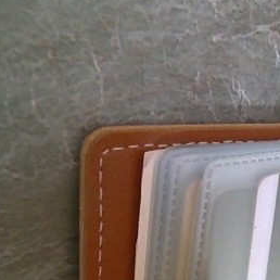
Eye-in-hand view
The depth of the open card holder at (x=114, y=241) is 8 centimetres.
The distance from the camera to point (x=181, y=205) is 8 centimetres.
The actual distance between point (x=181, y=205) and the bench at (x=22, y=35) is close to 4 centimetres.
The depth of the bench at (x=22, y=35) is 7 centimetres.
